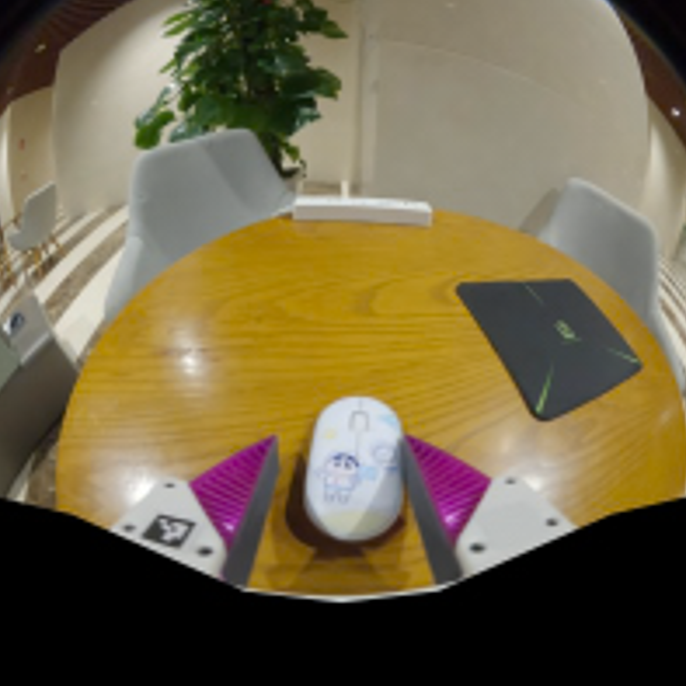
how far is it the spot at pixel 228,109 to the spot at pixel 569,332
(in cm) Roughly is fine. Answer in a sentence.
The spot at pixel 569,332 lies at a distance from the spot at pixel 228,109 of about 138 centimeters.
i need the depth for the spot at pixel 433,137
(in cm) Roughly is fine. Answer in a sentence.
The camera is separated from the spot at pixel 433,137 by 75 centimeters.
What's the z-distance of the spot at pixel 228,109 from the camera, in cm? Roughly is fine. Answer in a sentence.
The spot at pixel 228,109 has a depth from the camera of 93 centimeters.
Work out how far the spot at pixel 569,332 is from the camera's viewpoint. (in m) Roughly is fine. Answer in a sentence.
The camera sees the spot at pixel 569,332 at a depth of 0.29 meters.
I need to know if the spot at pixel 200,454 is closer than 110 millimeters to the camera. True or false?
false
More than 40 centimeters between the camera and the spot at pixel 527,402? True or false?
false
